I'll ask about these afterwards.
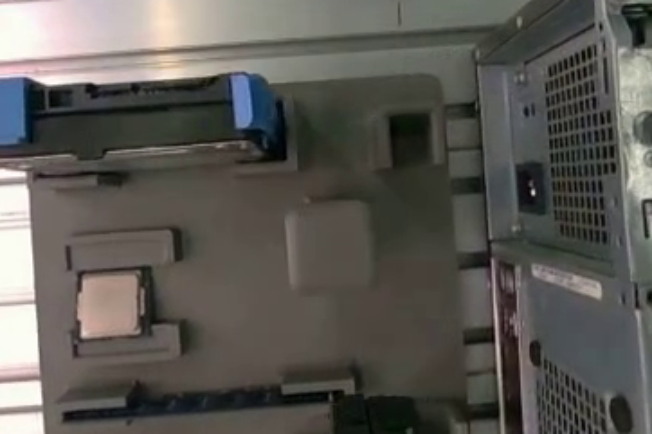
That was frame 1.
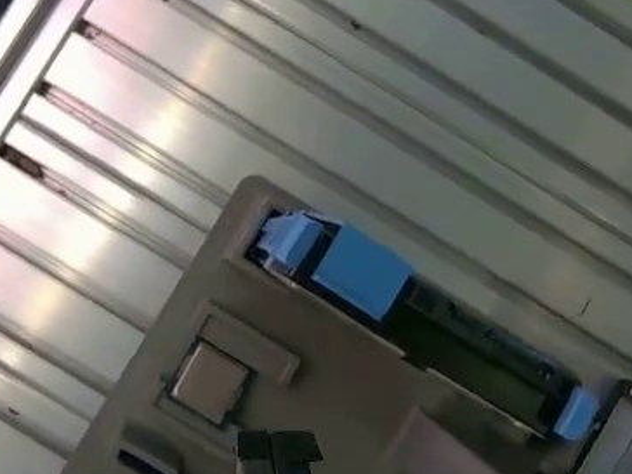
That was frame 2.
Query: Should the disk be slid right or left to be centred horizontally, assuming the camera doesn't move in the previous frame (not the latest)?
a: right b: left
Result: a
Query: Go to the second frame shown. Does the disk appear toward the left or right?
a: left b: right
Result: b
